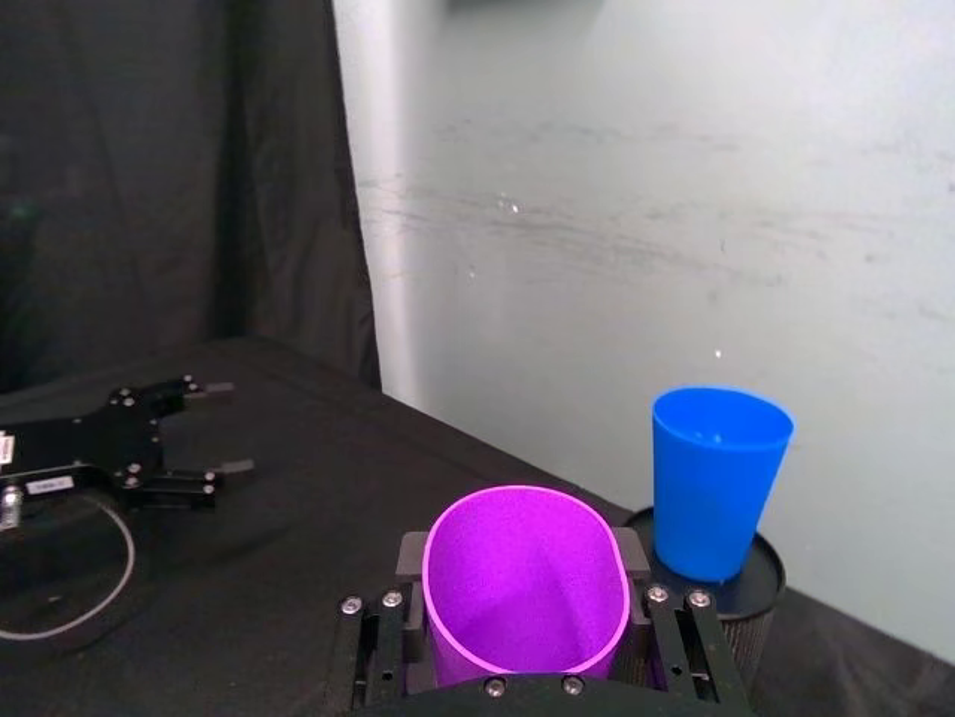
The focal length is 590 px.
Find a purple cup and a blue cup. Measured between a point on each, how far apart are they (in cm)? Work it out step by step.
Purple cup: at (523, 575), depth ≈ 17.0 cm
Blue cup: at (702, 501), depth ≈ 26.7 cm
Offset across the image ≈ 9.0 cm
Depth offset = 26.7 - 17.0 = 9.7 cm
Straight-line distance = sqrt(offset across the image^2 + depth offset^2) = sqrt(9.0^2 + 9.7^2) = 13.2 cm
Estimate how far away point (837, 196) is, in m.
0.58
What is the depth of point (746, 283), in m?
0.66
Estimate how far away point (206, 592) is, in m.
0.40
